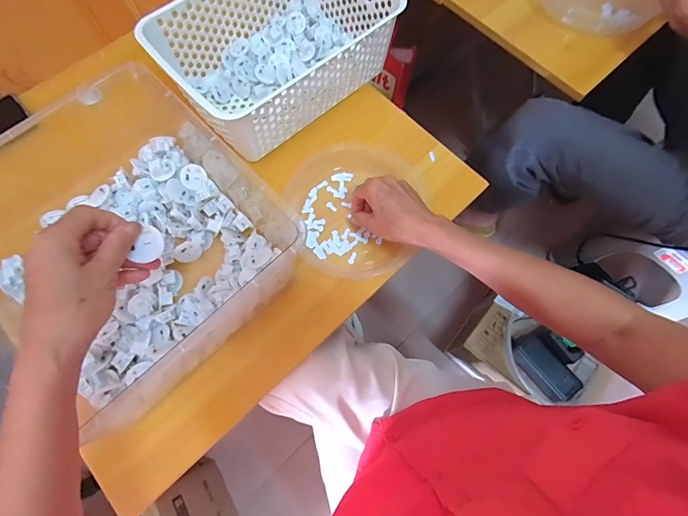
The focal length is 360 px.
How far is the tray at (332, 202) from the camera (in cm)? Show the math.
Opposite edges: (282, 195), (426, 195)
Physical span: about 19.5 cm
Span in the image = 426 - 282 = 144 px
Depth = focal length * physical span / span in the image = 360 * 19.5 / 144 = 48.8 cm
